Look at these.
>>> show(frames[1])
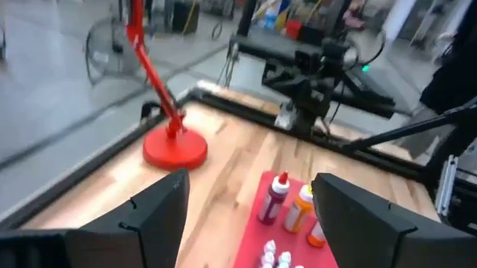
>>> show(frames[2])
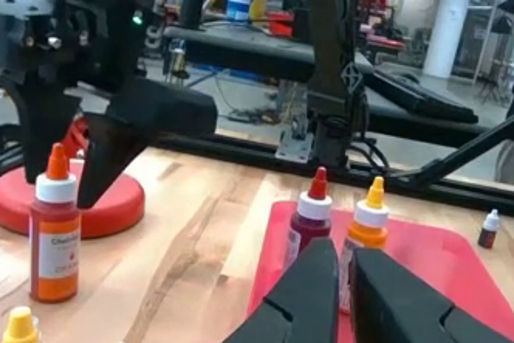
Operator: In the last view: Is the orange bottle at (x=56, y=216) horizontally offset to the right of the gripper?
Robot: no
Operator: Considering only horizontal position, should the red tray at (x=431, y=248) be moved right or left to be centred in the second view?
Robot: left
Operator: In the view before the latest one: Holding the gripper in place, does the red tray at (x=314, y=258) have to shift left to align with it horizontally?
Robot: yes
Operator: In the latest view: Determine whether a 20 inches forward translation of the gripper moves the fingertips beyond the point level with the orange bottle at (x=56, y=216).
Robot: yes
